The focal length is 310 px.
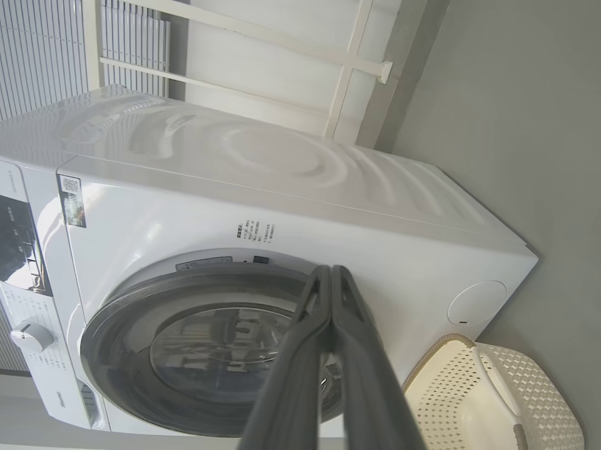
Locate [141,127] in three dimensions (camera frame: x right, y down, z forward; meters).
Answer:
(-0.272, -0.166, 0.553)

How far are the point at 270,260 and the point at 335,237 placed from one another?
0.322 feet

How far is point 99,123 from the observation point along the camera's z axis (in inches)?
20.42

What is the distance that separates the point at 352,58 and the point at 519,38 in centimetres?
63.3

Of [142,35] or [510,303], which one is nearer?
[510,303]

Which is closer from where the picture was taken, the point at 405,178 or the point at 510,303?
the point at 510,303

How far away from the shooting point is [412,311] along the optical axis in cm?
51.1

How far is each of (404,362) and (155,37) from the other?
53.34 inches

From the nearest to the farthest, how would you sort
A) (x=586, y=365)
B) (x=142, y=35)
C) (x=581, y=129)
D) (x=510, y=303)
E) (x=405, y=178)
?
(x=586, y=365), (x=581, y=129), (x=510, y=303), (x=405, y=178), (x=142, y=35)

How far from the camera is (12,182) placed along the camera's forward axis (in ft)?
1.226

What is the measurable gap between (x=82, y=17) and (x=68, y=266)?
1140mm

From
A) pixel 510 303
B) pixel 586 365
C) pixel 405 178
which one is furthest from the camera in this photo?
pixel 405 178

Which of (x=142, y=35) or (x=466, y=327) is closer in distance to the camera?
(x=466, y=327)

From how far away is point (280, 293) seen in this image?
0.417 meters

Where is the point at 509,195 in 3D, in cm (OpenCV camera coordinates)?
(42.2, -6.0, 59.9)

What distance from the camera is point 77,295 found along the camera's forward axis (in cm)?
45.1

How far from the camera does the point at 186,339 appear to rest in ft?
1.626

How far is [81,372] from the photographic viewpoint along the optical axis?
1.789ft

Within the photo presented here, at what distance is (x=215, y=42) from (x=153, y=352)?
3.699ft

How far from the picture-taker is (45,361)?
0.535 meters

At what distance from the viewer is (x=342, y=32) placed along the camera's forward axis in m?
1.190

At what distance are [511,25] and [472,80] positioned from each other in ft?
0.454

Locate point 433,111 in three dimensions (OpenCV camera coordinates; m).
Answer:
(0.414, -0.356, 0.962)
